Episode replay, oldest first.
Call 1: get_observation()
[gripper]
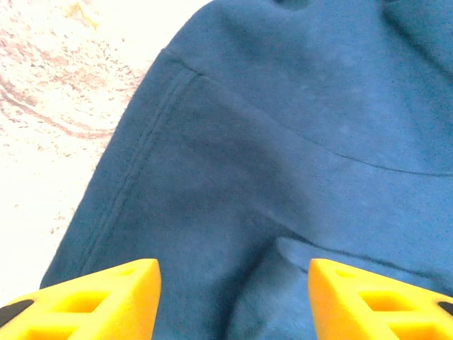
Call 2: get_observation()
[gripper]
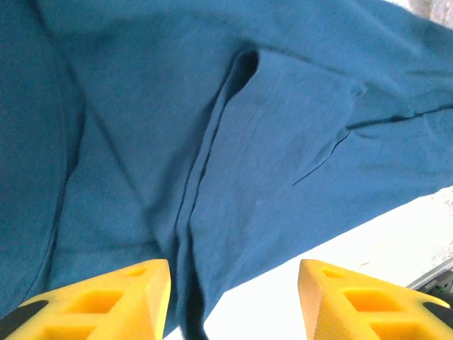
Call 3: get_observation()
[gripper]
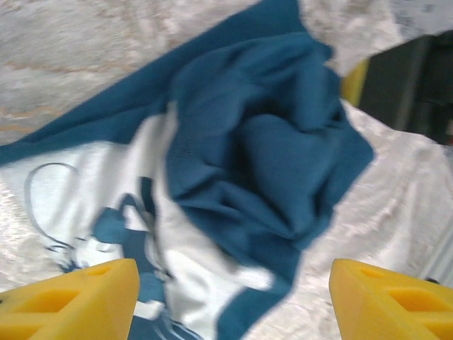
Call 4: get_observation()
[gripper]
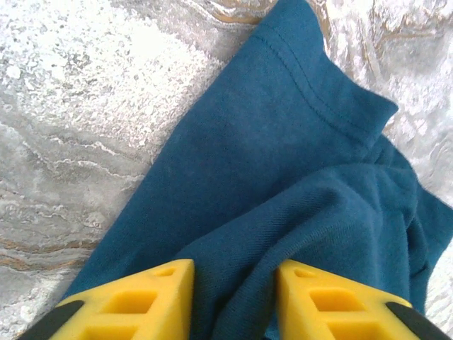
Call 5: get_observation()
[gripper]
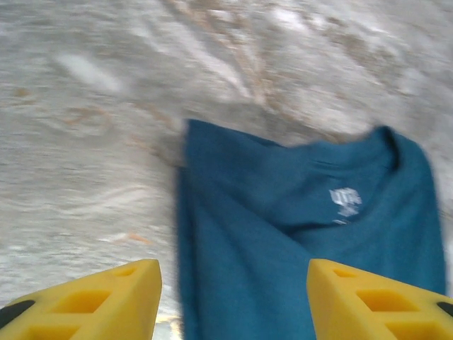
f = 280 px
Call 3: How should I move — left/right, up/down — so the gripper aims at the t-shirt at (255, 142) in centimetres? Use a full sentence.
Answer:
The sideways and vertical offset from the gripper's axis to the t-shirt at (255, 142) is 1.5 centimeters to the right and 0.6 centimeters up.
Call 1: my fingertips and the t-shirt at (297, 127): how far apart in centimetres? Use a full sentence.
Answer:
The distance separating the t-shirt at (297, 127) from the fingertips is 7.0 centimeters.
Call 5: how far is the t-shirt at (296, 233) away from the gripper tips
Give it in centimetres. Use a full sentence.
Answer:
The gap from the gripper tips to the t-shirt at (296, 233) is around 10.5 centimeters.
